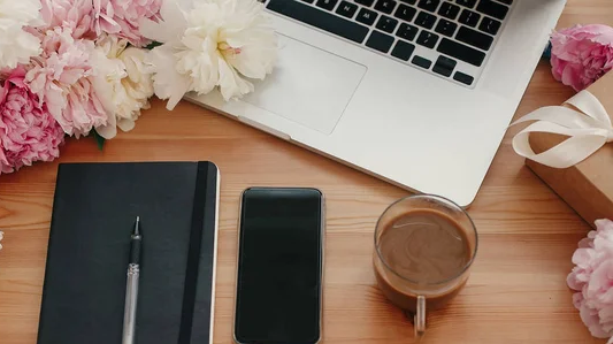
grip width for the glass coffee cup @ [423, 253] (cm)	8.1
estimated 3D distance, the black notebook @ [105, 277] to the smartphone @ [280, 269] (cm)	14.9
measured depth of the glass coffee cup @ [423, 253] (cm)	93.4
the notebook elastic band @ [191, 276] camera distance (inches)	38.7
